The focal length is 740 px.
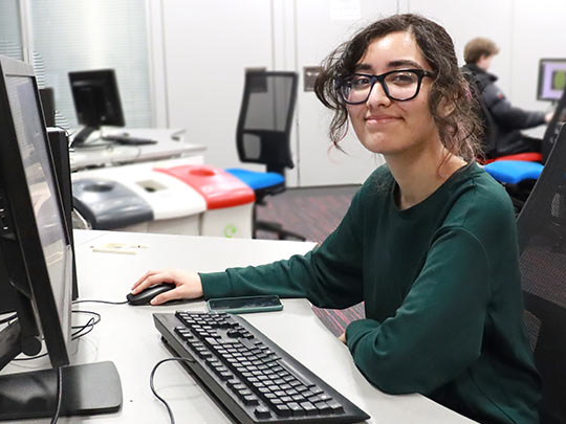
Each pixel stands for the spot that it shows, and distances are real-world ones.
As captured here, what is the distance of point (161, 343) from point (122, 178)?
7.02ft

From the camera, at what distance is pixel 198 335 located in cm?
128

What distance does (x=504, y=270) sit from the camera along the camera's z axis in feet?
3.95

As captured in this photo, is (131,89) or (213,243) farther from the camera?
(131,89)

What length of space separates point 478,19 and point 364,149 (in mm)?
5535

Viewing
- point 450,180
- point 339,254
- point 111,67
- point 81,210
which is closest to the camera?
point 450,180

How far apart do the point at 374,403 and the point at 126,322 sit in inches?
22.8

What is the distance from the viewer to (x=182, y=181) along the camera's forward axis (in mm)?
3419

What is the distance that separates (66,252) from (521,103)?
6.23 metres

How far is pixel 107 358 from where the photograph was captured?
1.29 m

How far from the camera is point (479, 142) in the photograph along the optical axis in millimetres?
1406

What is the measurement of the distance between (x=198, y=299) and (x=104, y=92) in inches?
121

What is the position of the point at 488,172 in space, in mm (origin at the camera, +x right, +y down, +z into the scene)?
(384, -74, 1389)

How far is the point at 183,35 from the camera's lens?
6.14 m

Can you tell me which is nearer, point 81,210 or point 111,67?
point 81,210

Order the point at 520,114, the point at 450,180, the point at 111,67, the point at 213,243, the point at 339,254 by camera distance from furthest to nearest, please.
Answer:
the point at 111,67
the point at 520,114
the point at 213,243
the point at 339,254
the point at 450,180

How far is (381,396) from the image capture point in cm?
112

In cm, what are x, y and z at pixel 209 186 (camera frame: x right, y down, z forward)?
(-34, -11, 340)

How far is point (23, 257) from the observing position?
0.86 metres

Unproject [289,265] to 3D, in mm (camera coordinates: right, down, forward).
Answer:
(15, 118, 1651)

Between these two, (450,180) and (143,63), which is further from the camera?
(143,63)

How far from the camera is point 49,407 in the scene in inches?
42.0

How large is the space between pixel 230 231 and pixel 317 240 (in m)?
1.38
